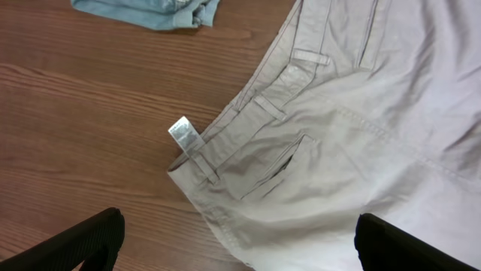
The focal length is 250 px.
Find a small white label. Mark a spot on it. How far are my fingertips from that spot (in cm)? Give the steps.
Where the fingertips would meet: pixel (239, 222), depth ≈ 9.5 cm
Small white label: pixel (184, 134), depth ≈ 39.0 cm
Ahead = object depth − fingertip depth = 39.0 − 9.5 = 29.5 cm
Right of the fingertips ≈ -9.0 cm
Down from the fingertips ≈ -3.7 cm
Distance = √(ahead² + right² + down²) = √(29.5² + (-9.0)² + (-3.7)²) = 31.1 cm
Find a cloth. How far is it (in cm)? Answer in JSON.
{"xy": [343, 139], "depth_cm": 35.9}
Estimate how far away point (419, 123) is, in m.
0.344
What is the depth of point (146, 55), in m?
0.390
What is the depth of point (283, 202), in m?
0.375
